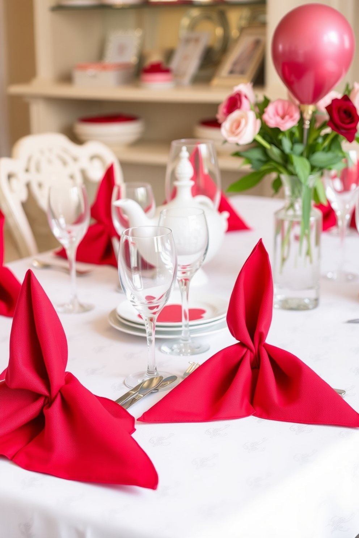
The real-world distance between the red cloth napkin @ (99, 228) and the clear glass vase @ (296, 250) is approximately 0.43m.
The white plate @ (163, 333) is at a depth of 1.57m.
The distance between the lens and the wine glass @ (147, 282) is 1.37m.
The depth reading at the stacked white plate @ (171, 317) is 1.61m.
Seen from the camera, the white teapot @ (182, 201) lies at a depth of 1.79m.
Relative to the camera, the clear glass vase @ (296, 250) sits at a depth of 1.77m.
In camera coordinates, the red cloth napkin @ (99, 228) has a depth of 2.00m.
